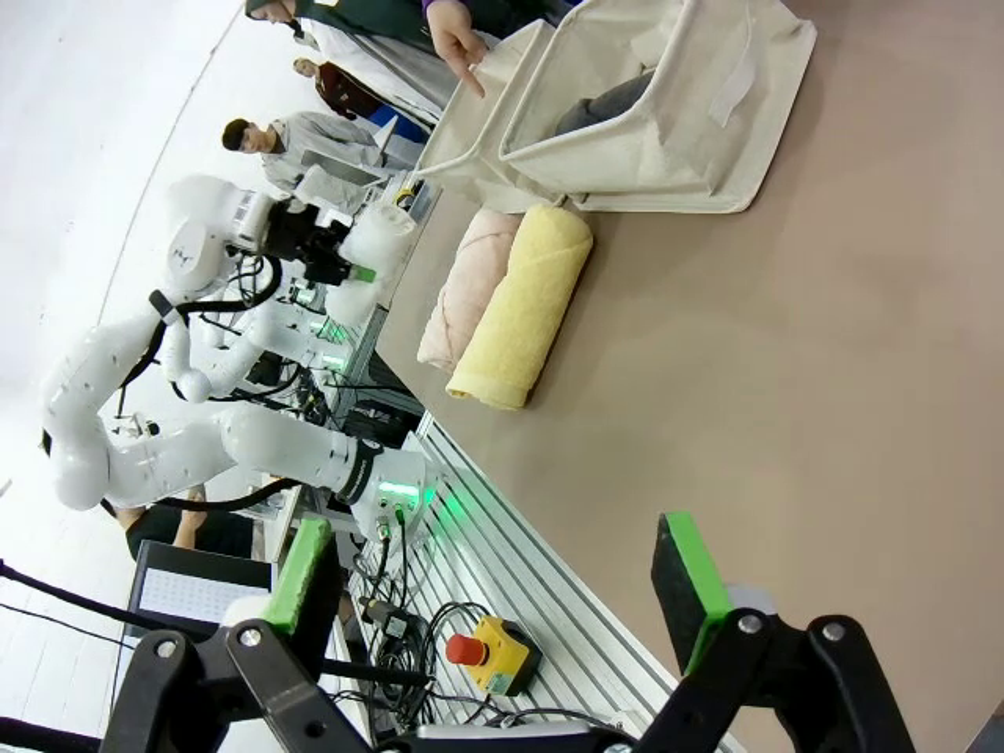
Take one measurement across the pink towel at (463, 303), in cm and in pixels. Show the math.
Physical span ≈ 20.9 cm
Edge pixels: (437, 365), (501, 213)
Span in pixels = √((501 - 437)² + (365 - 213)²) = 165 px
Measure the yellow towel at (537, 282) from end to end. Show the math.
Physical span ≈ 20.8 cm
Edge pixels: (483, 402), (569, 214)
Span in pixels = √((569 - 483)² + (402 - 214)²) = 207 px
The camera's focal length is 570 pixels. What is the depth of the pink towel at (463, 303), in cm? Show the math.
Depth = focal length · physical span / span in pixels = 570 · 20.9 / 165 = 72.2 cm
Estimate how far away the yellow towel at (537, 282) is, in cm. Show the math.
Depth = focal length · physical span / span in pixels = 570 · 20.8 / 207 = 57.3 cm
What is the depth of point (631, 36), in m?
0.571
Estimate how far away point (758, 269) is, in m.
0.386
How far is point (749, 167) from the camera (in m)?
0.399
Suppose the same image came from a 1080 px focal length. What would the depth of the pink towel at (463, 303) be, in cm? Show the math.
Depth = focal length · physical span / span in pixels = 1080 · 20.9 / 165 = 136.8 cm
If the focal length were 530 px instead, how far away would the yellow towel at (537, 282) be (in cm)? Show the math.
Depth = focal length · physical span / span in pixels = 530 · 20.8 / 207 = 53.3 cm
